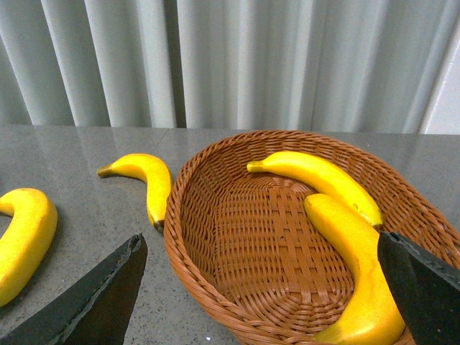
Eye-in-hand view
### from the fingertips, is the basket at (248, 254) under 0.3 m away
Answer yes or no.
yes

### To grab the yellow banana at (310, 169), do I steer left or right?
right

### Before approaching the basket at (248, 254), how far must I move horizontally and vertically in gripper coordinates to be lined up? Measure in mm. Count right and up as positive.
[9, -147]

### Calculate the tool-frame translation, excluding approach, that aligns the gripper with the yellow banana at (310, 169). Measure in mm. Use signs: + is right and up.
[99, -116]

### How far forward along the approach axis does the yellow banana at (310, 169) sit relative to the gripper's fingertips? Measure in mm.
264

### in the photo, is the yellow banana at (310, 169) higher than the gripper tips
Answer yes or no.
yes

